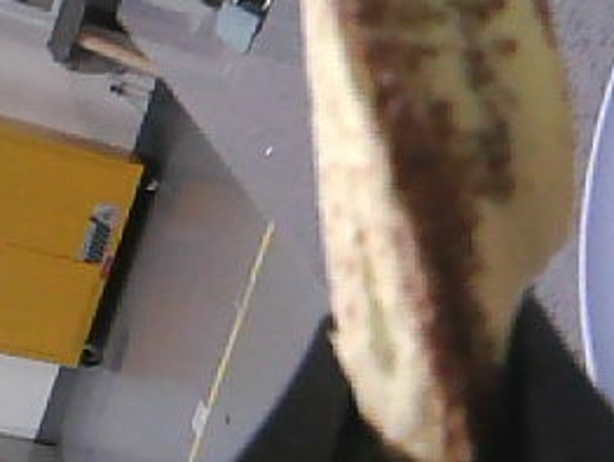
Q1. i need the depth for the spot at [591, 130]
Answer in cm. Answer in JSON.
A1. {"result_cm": 43.2}

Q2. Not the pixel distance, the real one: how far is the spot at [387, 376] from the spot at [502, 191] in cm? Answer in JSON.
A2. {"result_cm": 1.7}

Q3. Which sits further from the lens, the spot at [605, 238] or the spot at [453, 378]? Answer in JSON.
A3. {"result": "spot at [605, 238]"}

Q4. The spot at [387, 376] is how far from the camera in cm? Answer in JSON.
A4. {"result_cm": 9.0}

